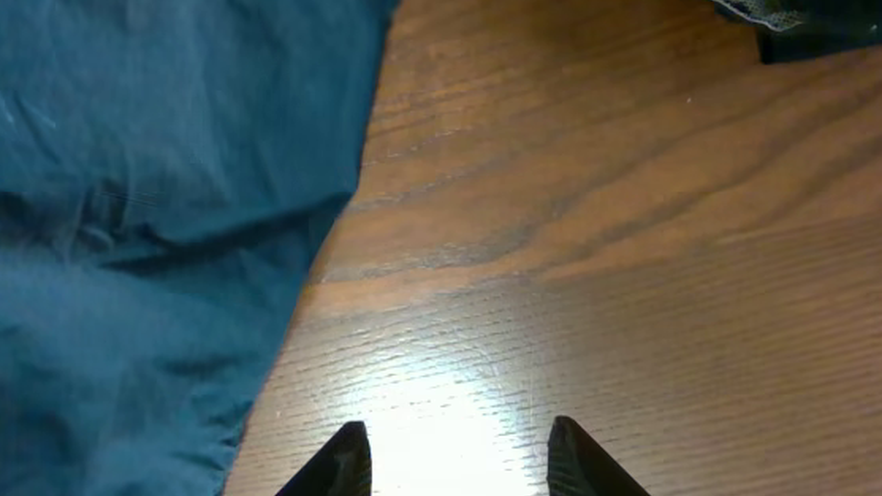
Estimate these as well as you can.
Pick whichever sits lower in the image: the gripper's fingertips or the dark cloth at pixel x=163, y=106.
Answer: the gripper's fingertips
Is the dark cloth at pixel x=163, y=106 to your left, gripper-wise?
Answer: yes
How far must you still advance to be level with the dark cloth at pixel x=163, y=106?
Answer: 6.6 inches
